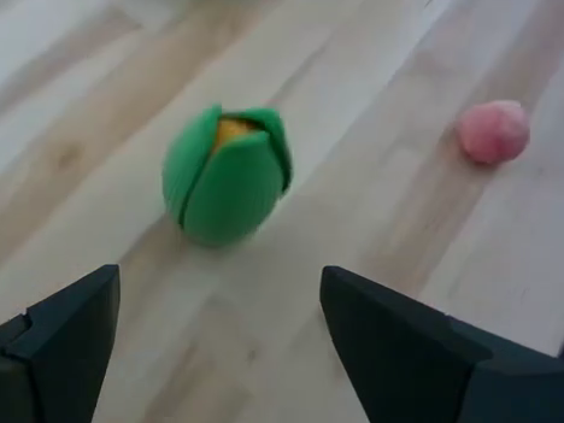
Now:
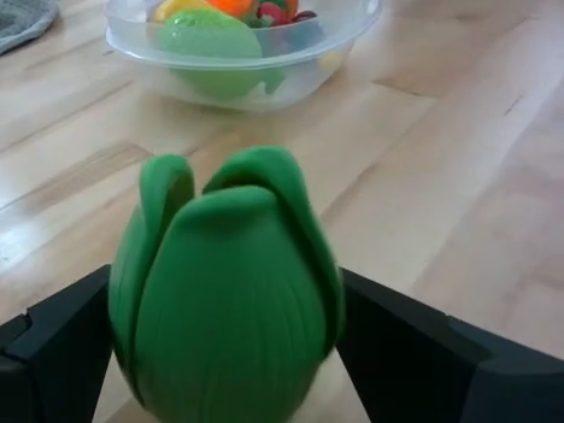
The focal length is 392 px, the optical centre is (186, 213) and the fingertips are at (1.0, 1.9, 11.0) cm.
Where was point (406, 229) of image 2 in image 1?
[333, 107]
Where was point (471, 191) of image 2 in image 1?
[385, 74]
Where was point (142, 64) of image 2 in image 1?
out of view
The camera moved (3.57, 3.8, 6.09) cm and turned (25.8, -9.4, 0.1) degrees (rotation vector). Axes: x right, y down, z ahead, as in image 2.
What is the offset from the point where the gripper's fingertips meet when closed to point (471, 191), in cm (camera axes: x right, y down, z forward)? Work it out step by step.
Match in image 1: (385, 74)
Lens distortion: small
Without the rotation = (385, 74) rotated by (-25.8, 9.4, -0.1) degrees = (460, 252)
Shift in y = 252 - 191 = 61 px
Pixels from centre = 252 - 213 = 39 px
Depth = (focal length × move down - pixels from centre × move ahead) / shift = (392 × 3.8 - 39 × 6.09) / 61 = (1489.6 - 237.51) / 61 = 1252.09 / 61 = 20.5 cm
Right of the camera ≈ 15.1 cm
Down from the camera ≈ -1.2 cm
From the fingertips = (right, down, depth) - fingertips = (15.1, -1.2, 20.5) - (1.0, 1.9, 11.0) = (14.1, -3.1, 9.5) cm
Between the fingers? no
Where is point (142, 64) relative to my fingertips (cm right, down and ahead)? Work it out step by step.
Match in image 1: out of view, so can't triangulate
Depth by eye ≈ 27.1 cm
Right of the camera = (x - centre x) × depth / focal length = (142 - 186) × 27.1 / 392 = -3.0 cm
Down from the camera = (y - centre y) × depth / focal length = (64 - 213) × 27.1 / 392 = -10.3 cm
From the fingertips = (right, down, depth) - fingertips = (-3.0, -10.3, 27.1) - (1.0, 1.9, 11.0) = (-4.0, -12.2, 16.1) cm
Between the fingers? no
